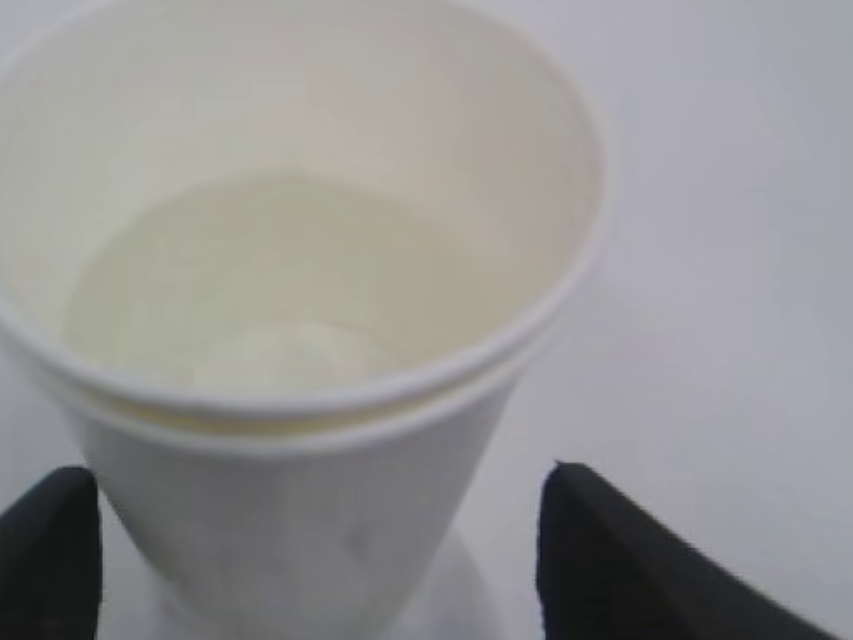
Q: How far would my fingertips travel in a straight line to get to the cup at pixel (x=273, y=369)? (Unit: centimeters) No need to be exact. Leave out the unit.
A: 5
